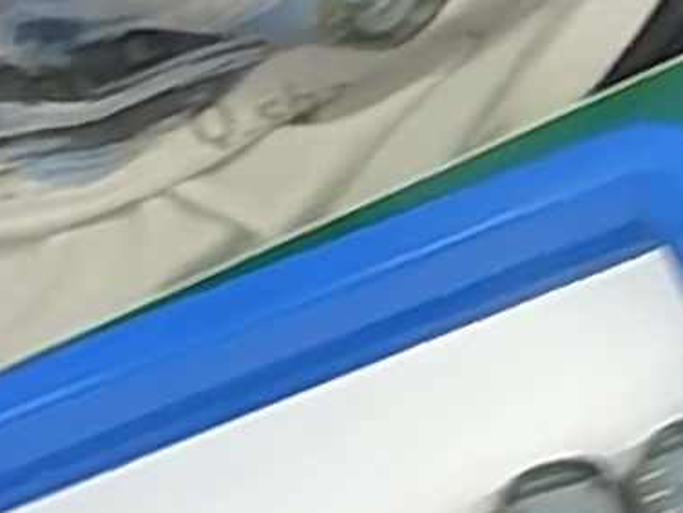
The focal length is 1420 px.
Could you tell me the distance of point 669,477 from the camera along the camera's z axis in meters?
0.271

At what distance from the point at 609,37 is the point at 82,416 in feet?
0.644

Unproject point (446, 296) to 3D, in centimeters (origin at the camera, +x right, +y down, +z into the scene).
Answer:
(2.2, 0.8, 30.2)

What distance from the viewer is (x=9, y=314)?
0.389 metres

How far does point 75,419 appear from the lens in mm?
306

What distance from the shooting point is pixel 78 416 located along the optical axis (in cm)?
30.7

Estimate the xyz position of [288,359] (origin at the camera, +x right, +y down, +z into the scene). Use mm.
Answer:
(-11, 22, 307)

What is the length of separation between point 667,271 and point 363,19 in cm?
10.1

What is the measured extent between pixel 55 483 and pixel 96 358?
30 millimetres

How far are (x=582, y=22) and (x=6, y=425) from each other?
0.205 metres

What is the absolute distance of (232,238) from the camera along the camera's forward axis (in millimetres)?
386

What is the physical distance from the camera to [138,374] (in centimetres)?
31.0

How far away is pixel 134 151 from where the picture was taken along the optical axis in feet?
1.272

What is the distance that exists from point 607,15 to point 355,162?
0.087m

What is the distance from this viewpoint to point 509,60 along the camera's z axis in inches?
16.08

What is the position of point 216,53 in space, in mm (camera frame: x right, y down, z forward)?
(-31, -51, 371)

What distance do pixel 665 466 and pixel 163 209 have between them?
0.570 feet

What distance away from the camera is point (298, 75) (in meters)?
0.378
